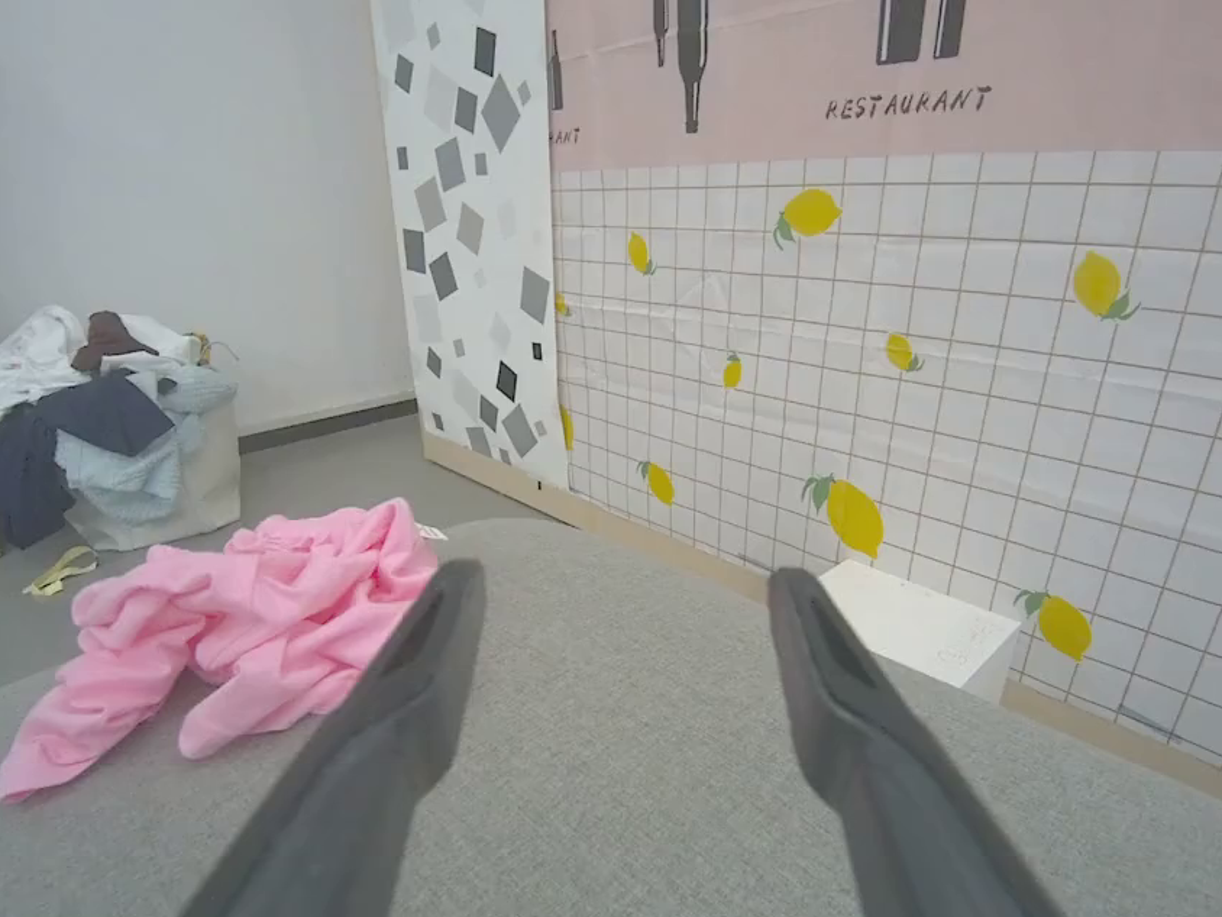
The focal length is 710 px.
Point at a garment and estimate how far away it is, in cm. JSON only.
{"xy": [274, 612], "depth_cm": 32.1}
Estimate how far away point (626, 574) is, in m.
0.47
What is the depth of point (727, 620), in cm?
40.8
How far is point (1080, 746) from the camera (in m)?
0.31
